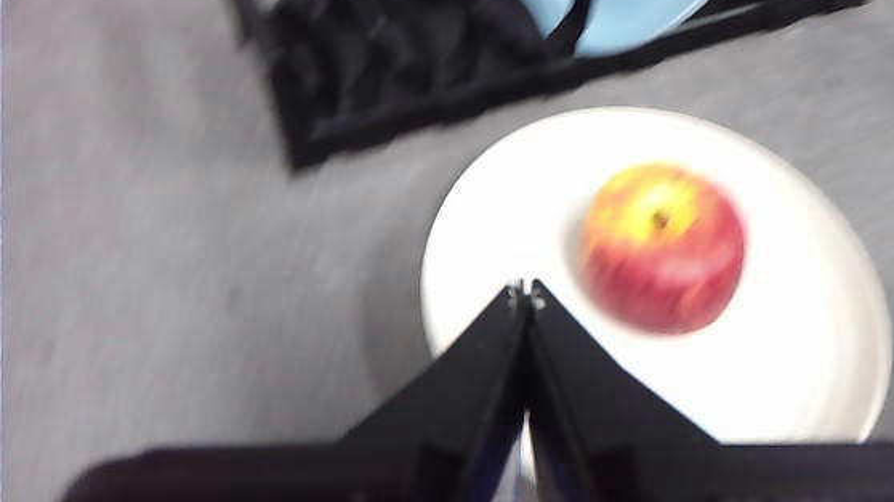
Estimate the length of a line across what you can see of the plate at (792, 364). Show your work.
Actual span ≈ 20.4 cm
Opposite edges: (443, 199), (889, 334)
Span in pixels = √((889 − 443)² + (334 − 199)²) = 466 px
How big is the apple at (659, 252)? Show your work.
Actual span ≈ 7.1 cm
Opposite edges: (630, 323), (694, 173)
Span in pixels = √((694 − 630)² + (323 − 173)²) = 163 px
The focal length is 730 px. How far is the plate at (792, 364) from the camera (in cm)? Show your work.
Distance from the camera = focal length × actual span ÷ span in pixels = 730 × 20.4 ÷ 466 = 32.0 cm
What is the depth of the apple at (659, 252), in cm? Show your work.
Distance from the camera = focal length × actual span ÷ span in pixels = 730 × 7.1 ÷ 163 = 31.8 cm
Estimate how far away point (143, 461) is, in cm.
5.7
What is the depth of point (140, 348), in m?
0.31
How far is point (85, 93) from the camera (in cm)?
39.7
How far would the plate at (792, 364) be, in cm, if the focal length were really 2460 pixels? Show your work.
Distance from the camera = focal length × actual span ÷ span in pixels = 2460 × 20.4 ÷ 466 = 107.7 cm
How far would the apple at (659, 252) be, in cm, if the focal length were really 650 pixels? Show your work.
Distance from the camera = focal length × actual span ÷ span in pixels = 650 × 7.1 ÷ 163 = 28.3 cm
